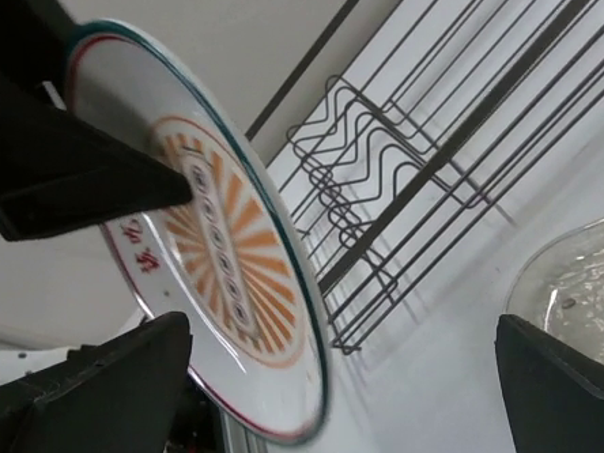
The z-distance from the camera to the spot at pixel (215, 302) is 270 mm.
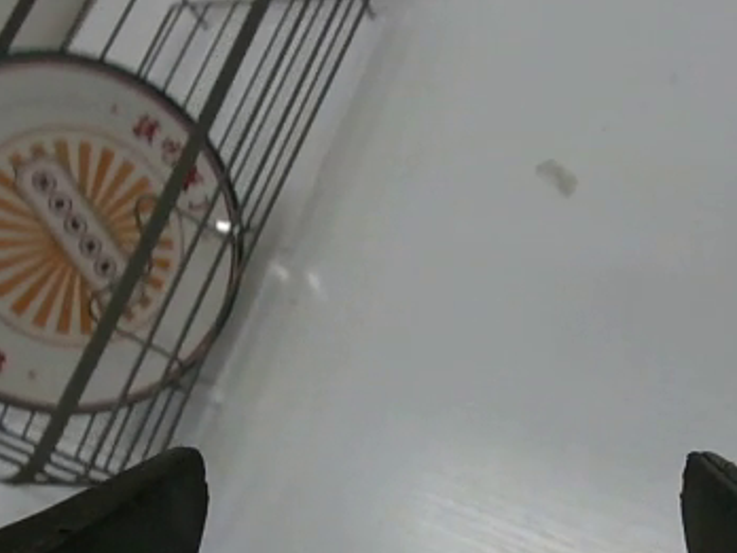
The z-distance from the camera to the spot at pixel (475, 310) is 455 mm.
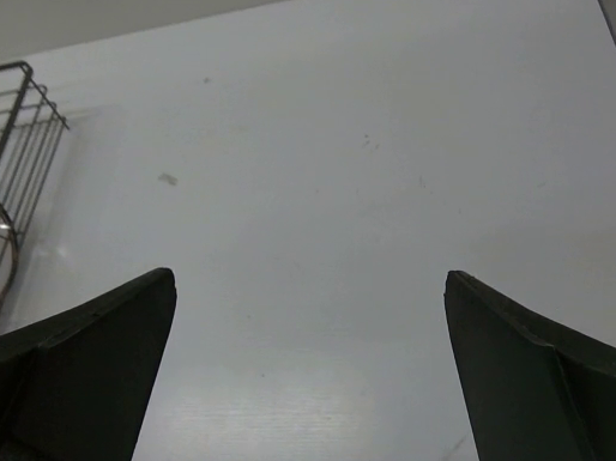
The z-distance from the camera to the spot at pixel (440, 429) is 398 mm.
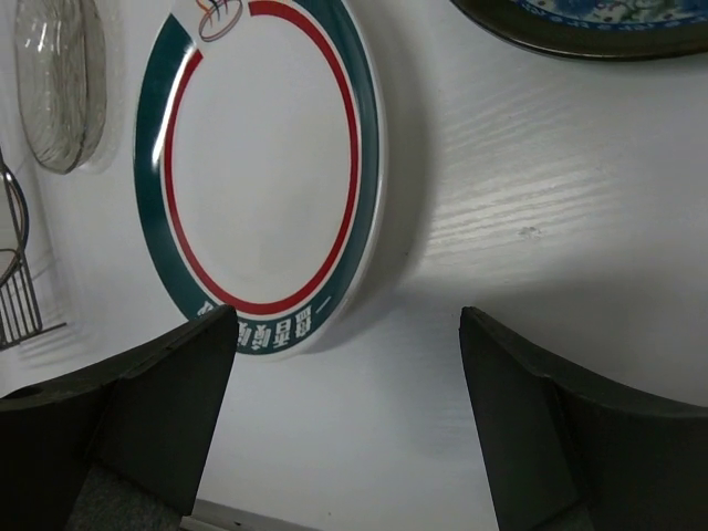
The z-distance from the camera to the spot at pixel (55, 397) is 71 mm.
